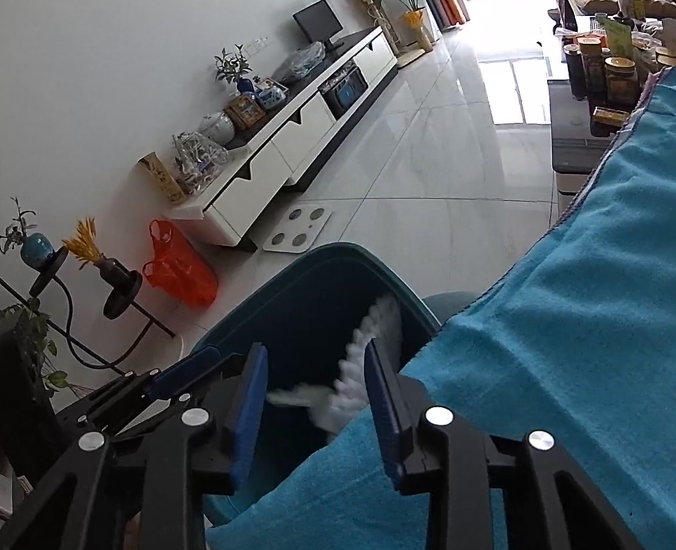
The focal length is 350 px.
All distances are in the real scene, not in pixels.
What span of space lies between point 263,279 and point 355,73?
145.3cm

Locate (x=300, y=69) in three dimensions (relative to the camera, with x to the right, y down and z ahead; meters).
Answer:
(-0.211, -1.246, 1.847)

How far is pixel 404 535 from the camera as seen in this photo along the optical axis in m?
0.091

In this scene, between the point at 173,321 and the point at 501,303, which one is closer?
the point at 501,303

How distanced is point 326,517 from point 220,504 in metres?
0.121

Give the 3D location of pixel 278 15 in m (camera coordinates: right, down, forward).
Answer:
(-0.373, -1.755, 1.859)

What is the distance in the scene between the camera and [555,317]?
0.114 meters

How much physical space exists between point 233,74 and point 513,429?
80.18 inches

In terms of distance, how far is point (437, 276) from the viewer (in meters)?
1.050

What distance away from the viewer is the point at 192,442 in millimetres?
70

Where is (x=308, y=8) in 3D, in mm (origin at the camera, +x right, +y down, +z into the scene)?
(-172, -1880, 1942)

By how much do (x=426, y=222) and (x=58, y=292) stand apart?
1.536 metres

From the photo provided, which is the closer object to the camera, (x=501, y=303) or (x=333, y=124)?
(x=501, y=303)

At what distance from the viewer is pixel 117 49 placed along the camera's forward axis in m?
1.166

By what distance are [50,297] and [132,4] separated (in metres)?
1.504

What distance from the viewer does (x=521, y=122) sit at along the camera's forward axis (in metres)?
1.359

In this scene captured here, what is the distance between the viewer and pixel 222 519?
0.170 meters

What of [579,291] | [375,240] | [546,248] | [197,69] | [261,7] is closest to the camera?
[579,291]

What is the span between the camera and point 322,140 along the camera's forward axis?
1830 mm

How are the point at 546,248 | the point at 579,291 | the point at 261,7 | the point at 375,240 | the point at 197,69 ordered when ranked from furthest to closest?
the point at 261,7
the point at 197,69
the point at 375,240
the point at 546,248
the point at 579,291

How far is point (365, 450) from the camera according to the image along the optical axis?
121 millimetres

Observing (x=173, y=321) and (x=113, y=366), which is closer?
(x=113, y=366)

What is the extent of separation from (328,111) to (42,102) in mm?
1510
